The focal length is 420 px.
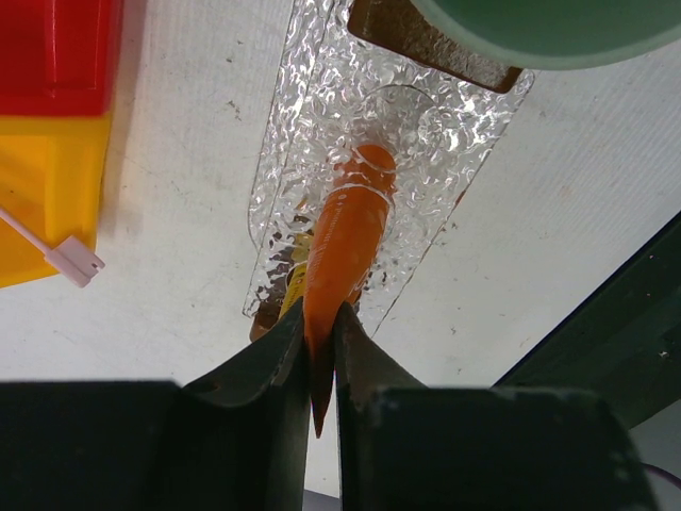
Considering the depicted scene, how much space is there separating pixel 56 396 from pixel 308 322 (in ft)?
0.316

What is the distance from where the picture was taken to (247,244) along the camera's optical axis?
0.990 feet

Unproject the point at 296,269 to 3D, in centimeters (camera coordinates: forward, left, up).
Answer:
(21.2, 2.1, -0.5)

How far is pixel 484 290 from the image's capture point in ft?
0.996

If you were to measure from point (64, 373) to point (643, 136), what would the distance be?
543mm

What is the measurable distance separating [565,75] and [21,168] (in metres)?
0.333

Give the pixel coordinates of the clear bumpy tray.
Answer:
[309,128]

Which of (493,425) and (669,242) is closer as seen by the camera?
(493,425)

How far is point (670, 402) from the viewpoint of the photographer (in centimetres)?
35.6

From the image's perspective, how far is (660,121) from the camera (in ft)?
0.709

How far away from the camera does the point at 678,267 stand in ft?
0.889

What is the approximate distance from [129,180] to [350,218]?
0.618 ft

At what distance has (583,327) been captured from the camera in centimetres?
31.4

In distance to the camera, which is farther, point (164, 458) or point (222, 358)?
point (222, 358)

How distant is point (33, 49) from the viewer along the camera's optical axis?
8.28 inches

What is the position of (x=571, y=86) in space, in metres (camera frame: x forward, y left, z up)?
(0.210, -0.119, 0.088)

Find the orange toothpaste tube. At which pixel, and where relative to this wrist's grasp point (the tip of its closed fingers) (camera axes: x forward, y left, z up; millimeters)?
[351, 234], offset (8, -10, 27)

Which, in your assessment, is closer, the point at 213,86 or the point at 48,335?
the point at 213,86

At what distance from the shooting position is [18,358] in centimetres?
43.7
